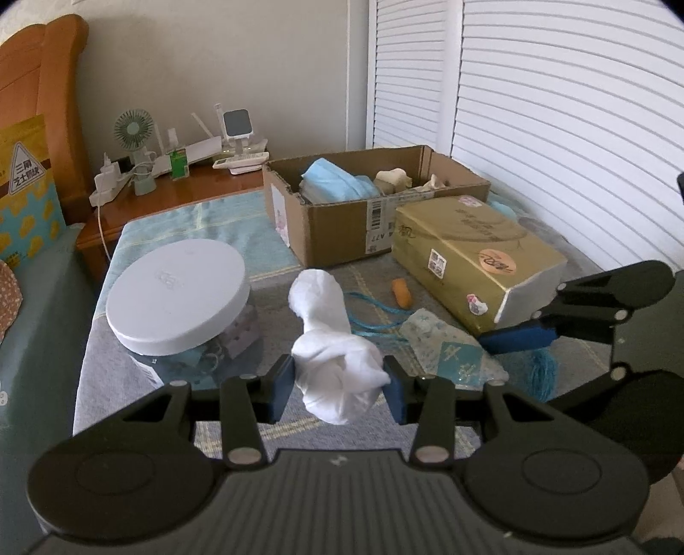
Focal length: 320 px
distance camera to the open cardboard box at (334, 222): 10.5 inches
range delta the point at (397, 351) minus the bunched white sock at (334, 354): 3.2 inches
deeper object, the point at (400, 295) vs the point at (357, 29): the point at (357, 29)
